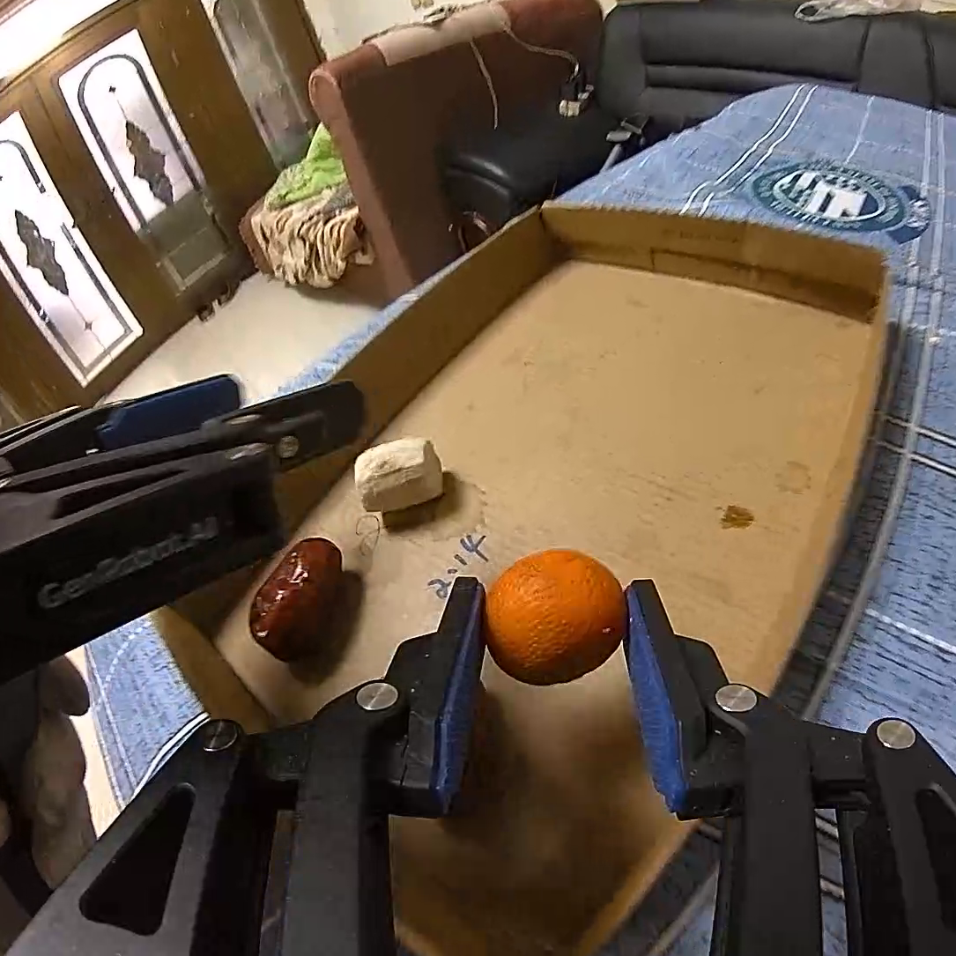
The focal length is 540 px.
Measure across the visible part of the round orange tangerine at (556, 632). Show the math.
True size ≈ 2.9 cm
Edge pixels: (556, 549), (556, 685)
Apparent size = 685 - 549 = 136 px
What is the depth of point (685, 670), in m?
0.084
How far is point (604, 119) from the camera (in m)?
1.328
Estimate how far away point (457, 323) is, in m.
0.280
